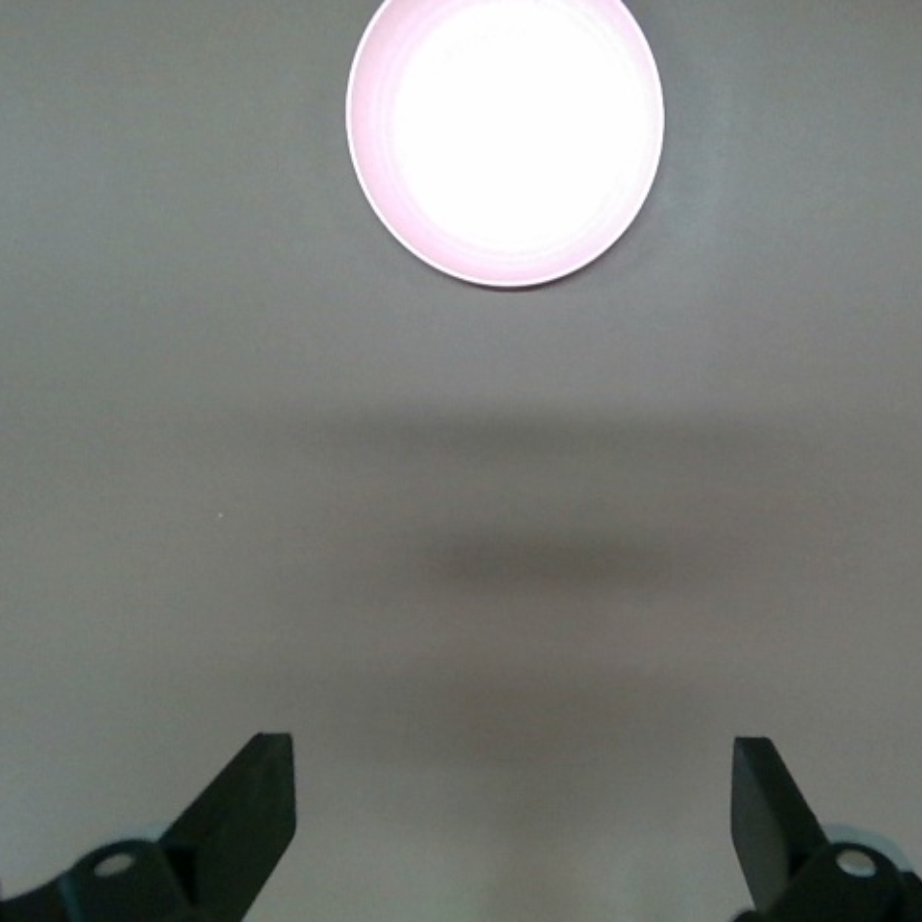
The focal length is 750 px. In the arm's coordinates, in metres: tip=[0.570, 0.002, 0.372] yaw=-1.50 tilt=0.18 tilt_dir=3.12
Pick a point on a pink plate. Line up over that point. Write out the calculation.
Pink plate: at (506, 137)
Spot straight below the gripper: (556, 413)
Error right in the image ≈ -0.027 m
Error up in the image ≈ 0.182 m
Image right, in the arm's axes = (cos(yaw), sin(yaw)) = (cos(-1.50), sin(-1.50)) = (0.071, -0.997)
Image up, in the arm's axes = (-sin(yaw), cos(yaw)) = (0.997, 0.071)
Move = error right × image right + error up × image up = -0.027 × (0.071, -0.997) + 0.182 × (0.997, 0.071) = (0.180, 0.040) m
Target = tip + move = (0.570, 0.002) + (0.180, 0.040) = (0.750, 0.042) m
Distance to move = √(0.180² + 0.040²) = 0.184 m
Lined up to begin with (within 0.02 m)? 0.184 ≥ 0.02, so no
